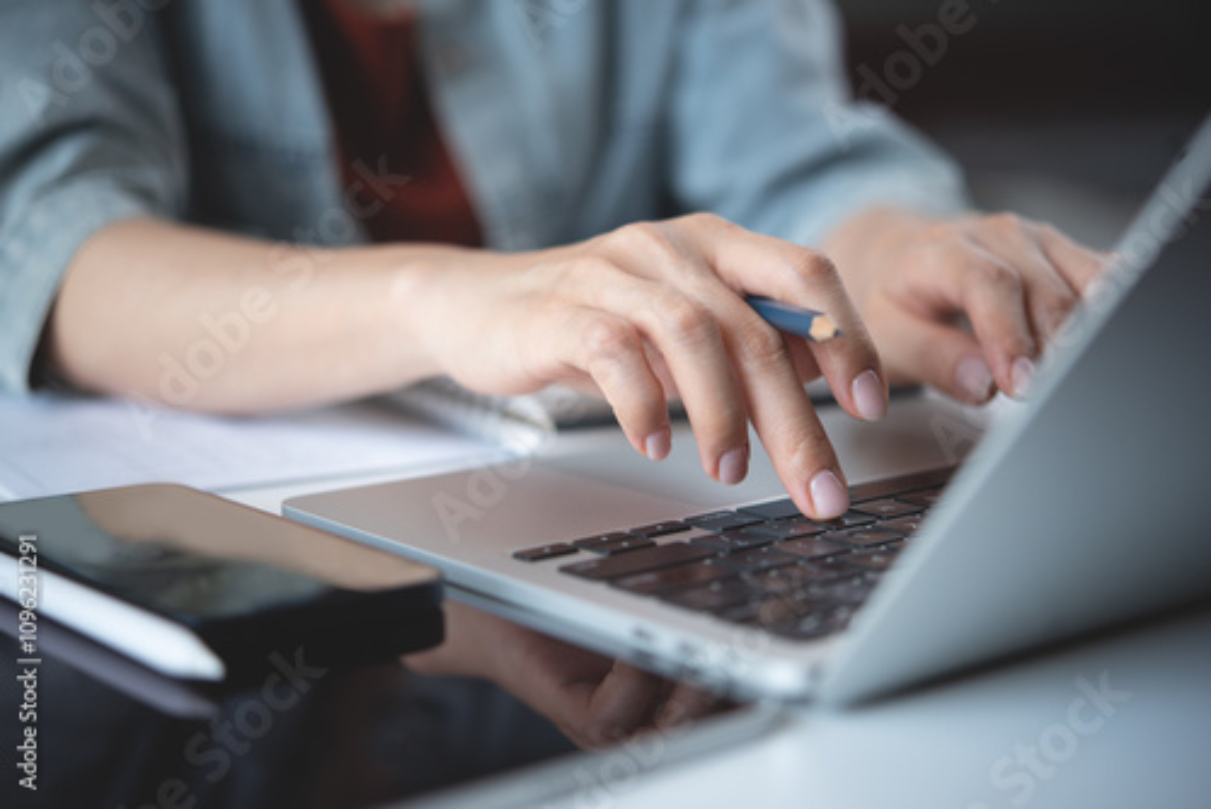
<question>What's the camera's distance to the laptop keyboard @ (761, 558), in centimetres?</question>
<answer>69.2</answer>
